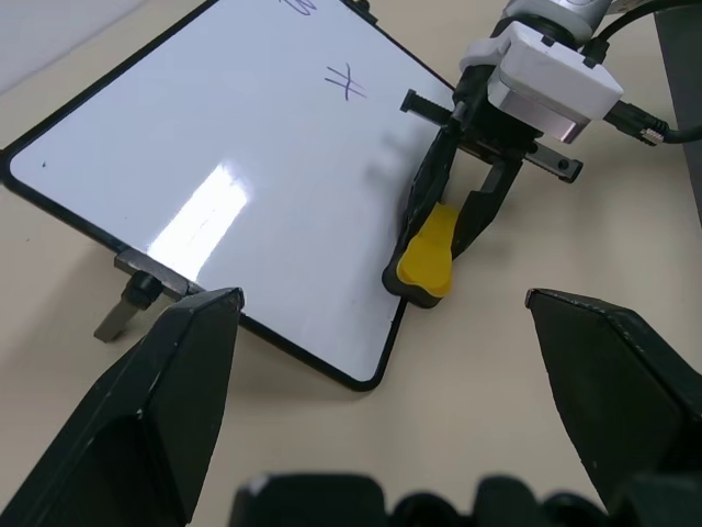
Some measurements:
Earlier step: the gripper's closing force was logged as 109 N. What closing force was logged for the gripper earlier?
109 N
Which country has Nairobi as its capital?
Nairobi is the capital of Kenya.
distance from the yellow eraser at (426, 257) to the point at (612, 313)?
The yellow eraser at (426, 257) and the point at (612, 313) sit about 17.2 cm from each other.
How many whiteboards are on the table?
There is one whiteboard.
Please verify whether the lens is less than 54 cm from the yellow eraser at (426, 257). Write 1 for yes and 0 for no.
1
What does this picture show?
A robot arm's gripper holds a yellow object over a black-framed whiteboard with purple marks on it, on a pale table.
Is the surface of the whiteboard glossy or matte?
Glossy
